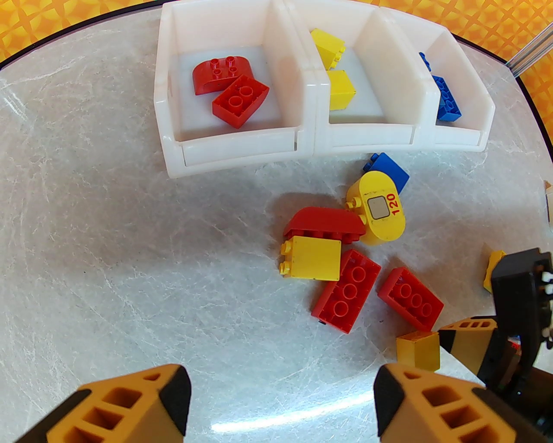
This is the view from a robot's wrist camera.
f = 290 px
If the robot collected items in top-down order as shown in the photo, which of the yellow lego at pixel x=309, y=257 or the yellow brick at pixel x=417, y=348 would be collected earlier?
The yellow lego
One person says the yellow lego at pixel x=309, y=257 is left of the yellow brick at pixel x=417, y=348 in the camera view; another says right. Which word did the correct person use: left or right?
Left
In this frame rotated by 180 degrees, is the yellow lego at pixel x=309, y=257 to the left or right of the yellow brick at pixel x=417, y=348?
Right
